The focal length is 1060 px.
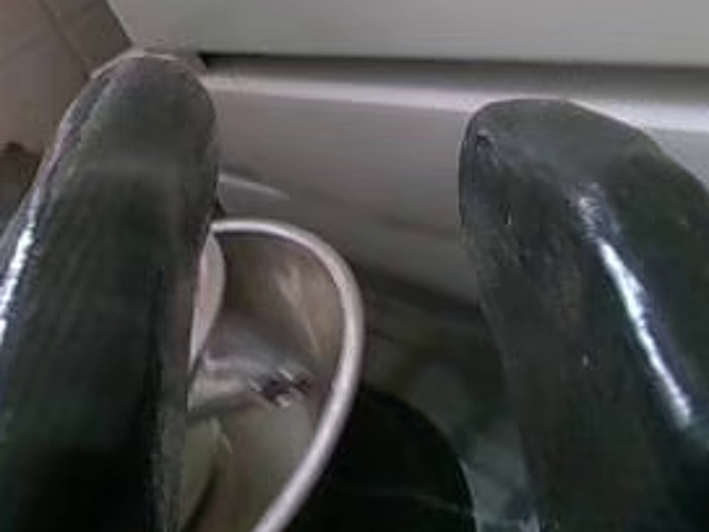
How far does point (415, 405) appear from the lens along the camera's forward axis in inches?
11.23

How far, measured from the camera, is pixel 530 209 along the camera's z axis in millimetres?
81

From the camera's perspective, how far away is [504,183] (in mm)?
86

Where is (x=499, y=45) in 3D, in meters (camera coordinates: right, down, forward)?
(0.045, -0.069, 0.322)

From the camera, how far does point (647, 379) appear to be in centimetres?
6.5

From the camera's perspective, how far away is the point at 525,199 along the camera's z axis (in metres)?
0.082

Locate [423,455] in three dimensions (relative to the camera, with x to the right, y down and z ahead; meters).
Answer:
(0.017, 0.046, 0.271)

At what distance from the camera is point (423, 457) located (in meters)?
0.270

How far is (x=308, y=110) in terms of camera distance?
1.420 feet

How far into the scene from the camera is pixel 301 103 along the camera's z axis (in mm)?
434

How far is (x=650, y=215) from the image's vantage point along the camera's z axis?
0.070 metres

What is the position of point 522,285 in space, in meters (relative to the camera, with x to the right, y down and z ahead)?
(0.013, 0.001, 0.083)

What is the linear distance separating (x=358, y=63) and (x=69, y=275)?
0.357m
